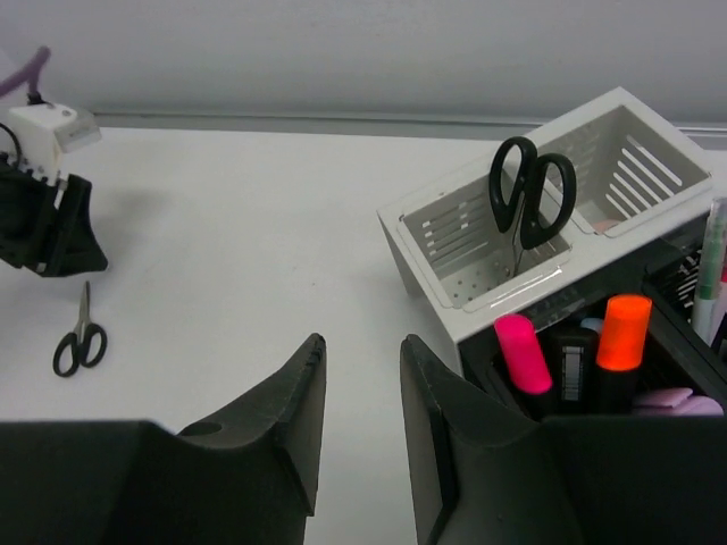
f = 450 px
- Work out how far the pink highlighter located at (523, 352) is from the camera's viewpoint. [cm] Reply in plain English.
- The depth of the pink highlighter located at (523, 352) is 20.7cm.
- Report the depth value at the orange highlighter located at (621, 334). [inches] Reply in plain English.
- The distance between the lens and the orange highlighter located at (621, 334) is 8.0in.
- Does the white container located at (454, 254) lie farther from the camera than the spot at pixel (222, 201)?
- no
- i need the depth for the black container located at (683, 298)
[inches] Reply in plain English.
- The black container located at (683, 298) has a depth from the camera of 9.9in.
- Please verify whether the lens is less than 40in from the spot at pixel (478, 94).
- yes
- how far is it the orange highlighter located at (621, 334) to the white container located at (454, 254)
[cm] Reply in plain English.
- Between the orange highlighter located at (621, 334) and the white container located at (454, 254), the distance is 16.6cm.
